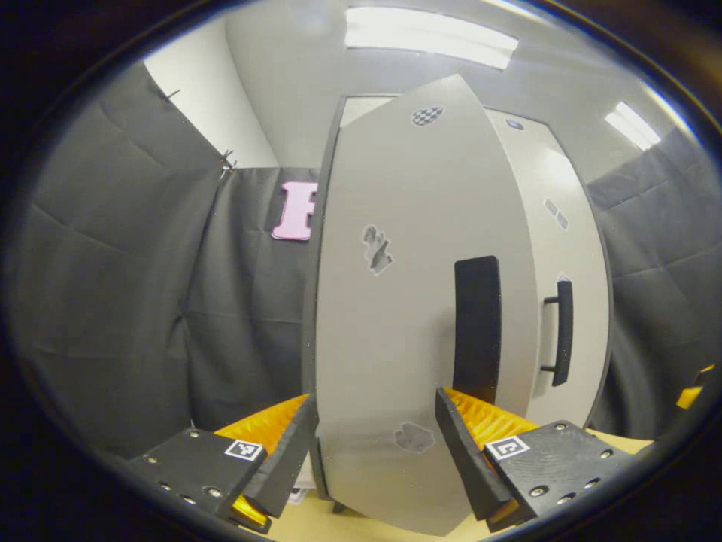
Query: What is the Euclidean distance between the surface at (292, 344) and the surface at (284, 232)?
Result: Looks like 53.4 centimeters.
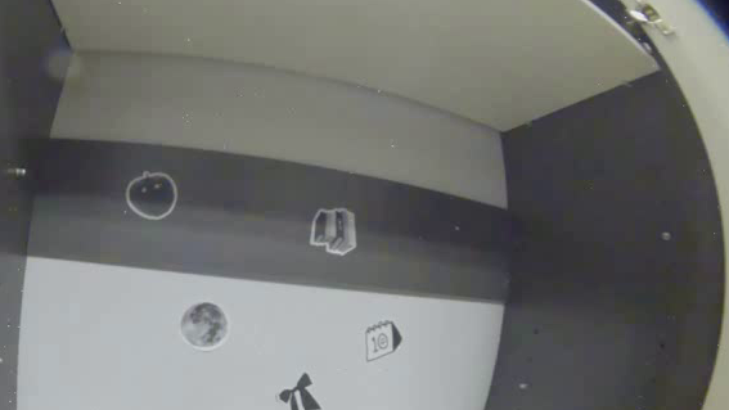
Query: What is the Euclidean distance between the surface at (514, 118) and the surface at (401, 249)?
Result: Looks like 24.4 centimeters.
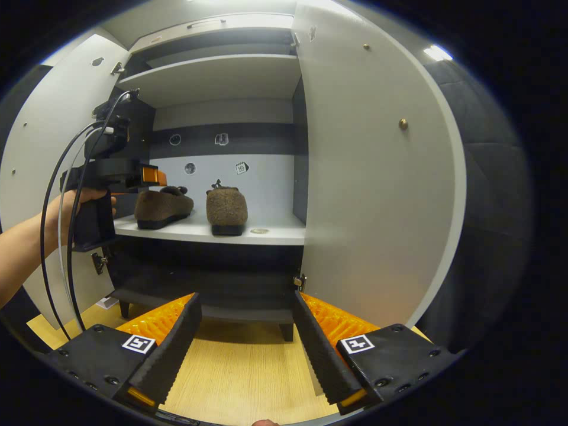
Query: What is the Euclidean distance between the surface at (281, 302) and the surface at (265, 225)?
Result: Looks like 19.8 centimeters.
